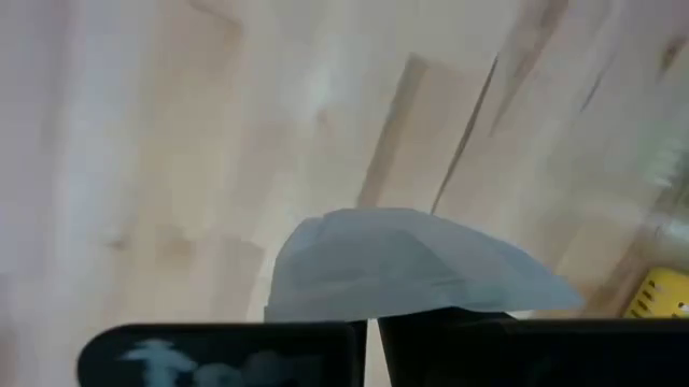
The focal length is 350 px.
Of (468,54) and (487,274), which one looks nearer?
(487,274)

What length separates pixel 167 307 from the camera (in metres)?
0.234

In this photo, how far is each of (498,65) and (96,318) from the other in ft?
0.989

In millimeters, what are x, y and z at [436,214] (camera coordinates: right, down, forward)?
(57, 14, 209)

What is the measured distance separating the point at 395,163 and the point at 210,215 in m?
0.116

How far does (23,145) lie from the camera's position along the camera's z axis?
0.205 metres

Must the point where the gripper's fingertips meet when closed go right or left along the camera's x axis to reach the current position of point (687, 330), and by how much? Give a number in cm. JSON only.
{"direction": "right", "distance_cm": 2.5}

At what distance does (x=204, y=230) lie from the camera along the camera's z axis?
217mm

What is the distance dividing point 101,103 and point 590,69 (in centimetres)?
27.0

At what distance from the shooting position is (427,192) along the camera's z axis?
0.206 meters

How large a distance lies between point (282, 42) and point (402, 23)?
0.064 meters

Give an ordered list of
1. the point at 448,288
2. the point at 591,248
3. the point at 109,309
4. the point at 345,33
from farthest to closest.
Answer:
the point at 109,309
the point at 591,248
the point at 345,33
the point at 448,288

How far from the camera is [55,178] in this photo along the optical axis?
8.29 inches

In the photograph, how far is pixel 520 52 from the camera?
7.20 inches

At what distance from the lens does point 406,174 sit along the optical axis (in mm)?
203

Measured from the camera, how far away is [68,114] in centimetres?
20.0

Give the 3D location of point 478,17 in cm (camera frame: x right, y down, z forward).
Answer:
(7.1, -9.0, 17.9)

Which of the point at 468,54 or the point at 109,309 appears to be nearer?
the point at 468,54

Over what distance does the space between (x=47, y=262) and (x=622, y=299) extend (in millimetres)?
373

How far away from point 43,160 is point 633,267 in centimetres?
36.6

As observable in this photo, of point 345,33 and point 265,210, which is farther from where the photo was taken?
point 265,210

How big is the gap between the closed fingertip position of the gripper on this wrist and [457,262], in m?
0.032

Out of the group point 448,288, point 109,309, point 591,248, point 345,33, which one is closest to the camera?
point 448,288

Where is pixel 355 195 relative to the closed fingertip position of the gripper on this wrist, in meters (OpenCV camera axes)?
(-0.002, -0.016, 0.099)

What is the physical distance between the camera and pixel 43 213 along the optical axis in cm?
21.7

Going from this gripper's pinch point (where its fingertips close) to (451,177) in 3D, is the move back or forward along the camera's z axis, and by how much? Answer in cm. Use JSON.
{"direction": "forward", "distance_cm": 9.4}

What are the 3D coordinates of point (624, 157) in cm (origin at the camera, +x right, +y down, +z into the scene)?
(16.1, -1.9, 19.6)
